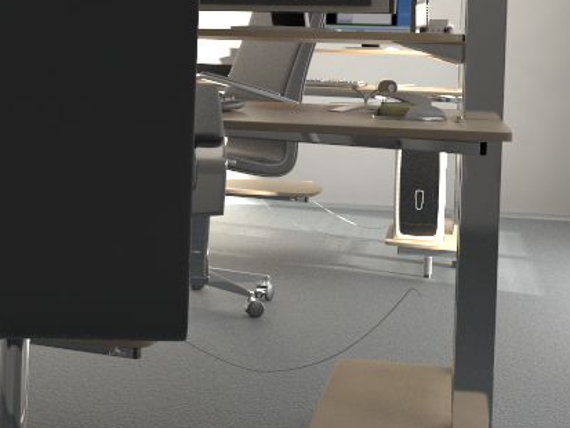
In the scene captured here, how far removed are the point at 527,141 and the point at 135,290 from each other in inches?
218

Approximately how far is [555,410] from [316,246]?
2.58m

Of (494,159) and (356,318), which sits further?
(356,318)

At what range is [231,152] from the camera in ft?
14.3

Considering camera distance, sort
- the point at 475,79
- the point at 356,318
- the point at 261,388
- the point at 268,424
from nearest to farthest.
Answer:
the point at 475,79, the point at 268,424, the point at 261,388, the point at 356,318

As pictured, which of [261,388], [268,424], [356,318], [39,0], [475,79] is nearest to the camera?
[39,0]

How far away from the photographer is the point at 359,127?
1895 millimetres

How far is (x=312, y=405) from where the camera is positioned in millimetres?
3024

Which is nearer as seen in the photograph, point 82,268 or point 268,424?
point 82,268

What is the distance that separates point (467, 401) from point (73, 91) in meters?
1.14

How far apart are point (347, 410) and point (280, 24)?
2.76ft

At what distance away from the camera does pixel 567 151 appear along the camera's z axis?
22.4 feet

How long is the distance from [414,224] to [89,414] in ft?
7.44

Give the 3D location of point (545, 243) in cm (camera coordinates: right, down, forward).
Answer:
(124, 14, 594)

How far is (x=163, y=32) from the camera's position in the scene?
149 cm

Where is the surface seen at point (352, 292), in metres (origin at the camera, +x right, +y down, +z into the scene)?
(0.24, 0.28, 4.51)

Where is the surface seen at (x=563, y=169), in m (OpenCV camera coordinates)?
(1.54, -0.25, 6.85)

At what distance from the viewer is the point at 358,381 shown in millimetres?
2716

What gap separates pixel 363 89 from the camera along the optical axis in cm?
472

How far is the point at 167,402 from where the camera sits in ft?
9.82

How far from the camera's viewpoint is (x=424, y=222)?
487 centimetres

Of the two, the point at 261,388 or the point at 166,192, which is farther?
the point at 261,388

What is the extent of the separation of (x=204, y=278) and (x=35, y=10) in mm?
528
